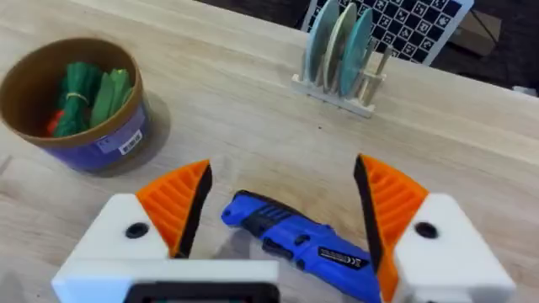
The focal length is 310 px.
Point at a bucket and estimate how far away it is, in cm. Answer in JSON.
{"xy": [94, 148], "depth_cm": 32.1}
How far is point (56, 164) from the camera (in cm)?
38.4
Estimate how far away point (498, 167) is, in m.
0.43
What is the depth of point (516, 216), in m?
0.39
